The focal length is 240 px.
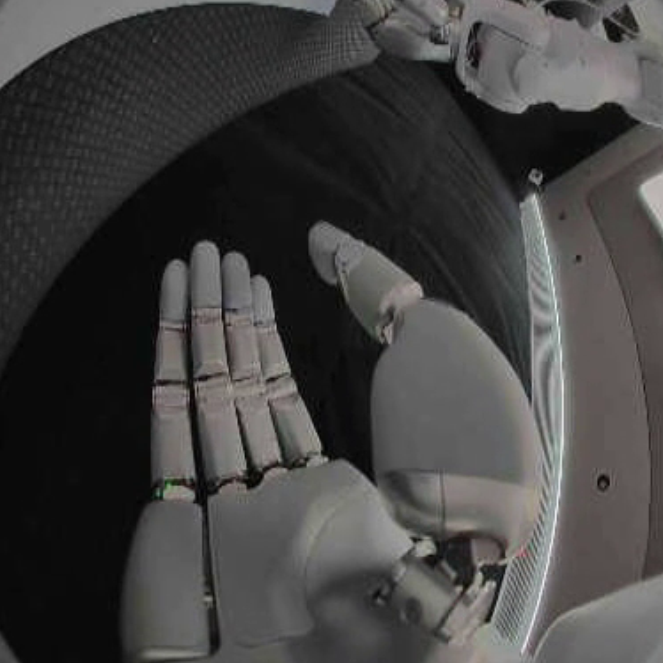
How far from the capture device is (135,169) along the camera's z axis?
0.546 feet

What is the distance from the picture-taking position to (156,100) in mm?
137

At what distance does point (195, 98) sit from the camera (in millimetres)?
177

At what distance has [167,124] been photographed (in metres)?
0.169

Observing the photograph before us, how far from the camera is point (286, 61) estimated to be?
0.257 metres
